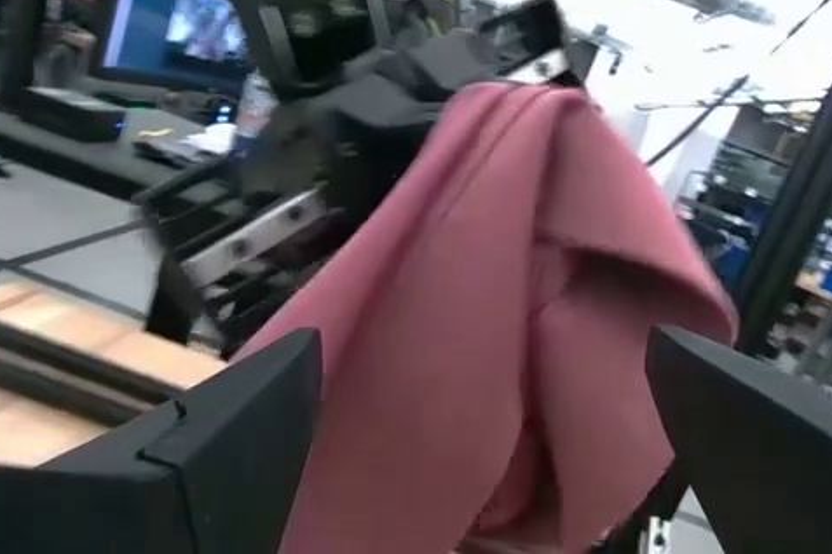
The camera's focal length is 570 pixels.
the maroon cloth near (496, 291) sideways distance from gripper: Right 5 mm.
forward gap from the jaw tips along the gripper's pointing direction to the maroon cloth: 21 mm.
